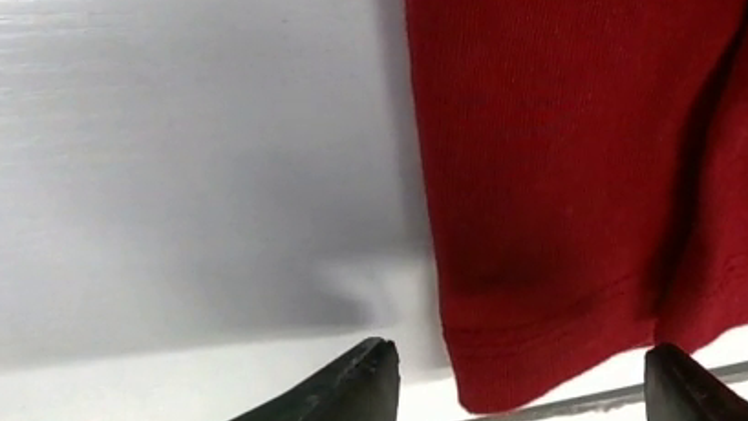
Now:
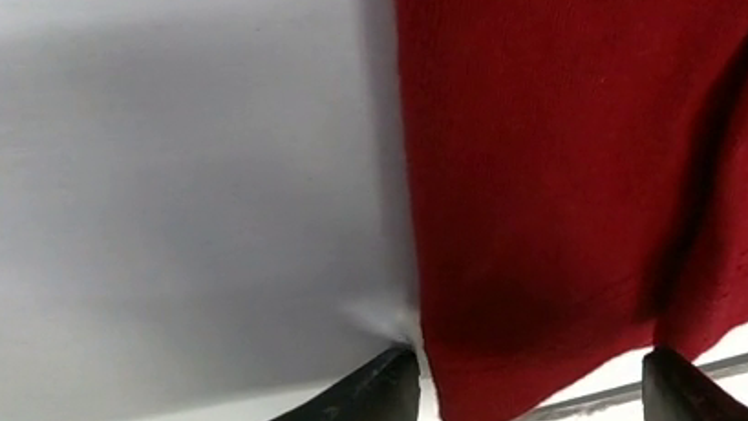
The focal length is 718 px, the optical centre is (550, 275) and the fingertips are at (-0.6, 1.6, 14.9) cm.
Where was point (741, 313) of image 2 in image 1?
[737, 314]
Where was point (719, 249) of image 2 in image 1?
[706, 251]
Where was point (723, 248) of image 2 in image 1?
[709, 250]
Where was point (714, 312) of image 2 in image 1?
[705, 310]
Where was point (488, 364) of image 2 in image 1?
[498, 351]
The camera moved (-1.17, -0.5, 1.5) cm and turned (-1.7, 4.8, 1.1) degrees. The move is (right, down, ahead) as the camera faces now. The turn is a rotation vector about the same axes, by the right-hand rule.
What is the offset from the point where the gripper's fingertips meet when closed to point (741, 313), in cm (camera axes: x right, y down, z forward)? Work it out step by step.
Same point in image 1: (737, 314)
Lens distortion: small
Corrected for the turn = (737, 314) rotated by (1.7, -4.8, -1.1) degrees = (674, 289)
Parallax in x = 674 - 741 = -67 px
Pixels from centre = 674 - 550 = 124 px
Depth = (focal length * move right - pixels from centre * move ahead) / parallax = (718 * (-1.17) - 124 * 1.5) / (-67) = (-840.06 - 186) / (-67) = -1026.06 / (-67) = 15.3 cm
Right of the camera = (x - centre x) * depth / focal length = (741 - 550) * 15.3 / 718 = 4.1 cm
Down from the camera = (y - centre y) * depth / focal length = (313 - 275) * 15.3 / 718 = 0.8 cm
From the fingertips = (right, down, depth) - fingertips = (4.1, 0.8, 15.3) - (-0.6, 1.6, 14.9) = (4.7, -0.8, 0.4) cm
Between the fingers? maybe
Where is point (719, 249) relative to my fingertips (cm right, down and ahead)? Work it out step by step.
Same point in image 1: (706, 251)
Lens distortion: small
Corrected for the turn = (706, 251) rotated by (1.7, -4.8, -1.1) degrees = (643, 228)
Parallax in x = 643 - 719 = -76 px
Pixels from centre = 643 - 550 = 93 px
Depth = (focal length * move right - pixels from centre * move ahead) / parallax = (718 * (-1.17) - 93 * 1.5) / (-76) = (-840.06 - 139.5) / (-76) = -979.56 / (-76) = 12.9 cm
Right of the camera = (x - centre x) * depth / focal length = (719 - 550) * 12.9 / 718 = 3.0 cm
Down from the camera = (y - centre y) * depth / focal length = (249 - 275) * 12.9 / 718 = -0.5 cm
From the fingertips = (right, down, depth) - fingertips = (3.0, -0.5, 12.9) - (-0.6, 1.6, 14.9) = (3.6, -2.1, -2.0) cm
Between the fingers? no
